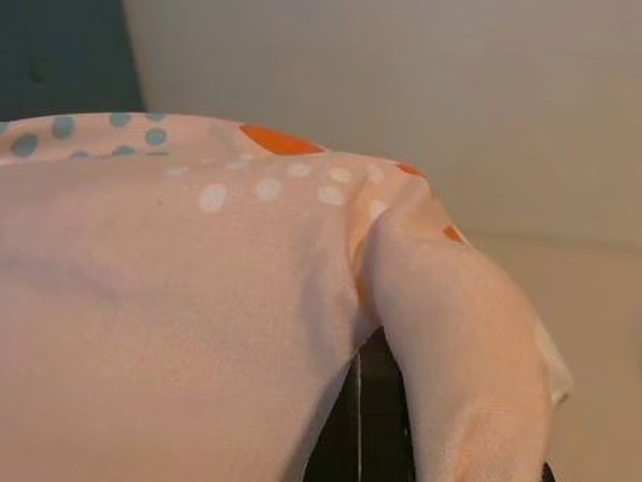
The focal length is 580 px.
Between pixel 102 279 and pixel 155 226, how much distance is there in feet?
0.050

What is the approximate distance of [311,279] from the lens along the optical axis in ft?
0.368

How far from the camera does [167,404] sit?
96mm

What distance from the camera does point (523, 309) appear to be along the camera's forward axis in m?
0.090

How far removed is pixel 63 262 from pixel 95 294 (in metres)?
0.011

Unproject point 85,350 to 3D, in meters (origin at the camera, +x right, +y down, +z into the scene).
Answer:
(-0.042, 0.020, 0.104)

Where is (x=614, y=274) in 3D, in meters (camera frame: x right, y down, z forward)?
(0.466, 0.052, 0.877)

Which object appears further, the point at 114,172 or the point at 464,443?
the point at 114,172

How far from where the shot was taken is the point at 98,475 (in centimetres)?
8.7

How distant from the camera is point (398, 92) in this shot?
2.971ft

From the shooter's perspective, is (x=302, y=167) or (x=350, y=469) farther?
(x=302, y=167)

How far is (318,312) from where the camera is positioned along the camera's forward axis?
107 millimetres

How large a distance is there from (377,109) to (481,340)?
87.8 centimetres

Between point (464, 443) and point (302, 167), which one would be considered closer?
point (464, 443)

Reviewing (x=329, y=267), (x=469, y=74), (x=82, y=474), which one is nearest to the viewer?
(x=82, y=474)

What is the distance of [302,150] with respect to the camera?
0.484 ft

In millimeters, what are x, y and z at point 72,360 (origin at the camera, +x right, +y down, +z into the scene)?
(-44, 21, 103)

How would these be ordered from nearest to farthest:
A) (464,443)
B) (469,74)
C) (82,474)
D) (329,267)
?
(464,443) → (82,474) → (329,267) → (469,74)

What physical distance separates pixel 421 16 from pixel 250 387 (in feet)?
2.798

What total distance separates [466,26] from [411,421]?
871mm

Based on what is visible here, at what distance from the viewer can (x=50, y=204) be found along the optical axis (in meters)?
0.127

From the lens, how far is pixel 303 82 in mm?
933

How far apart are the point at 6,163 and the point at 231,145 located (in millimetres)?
52
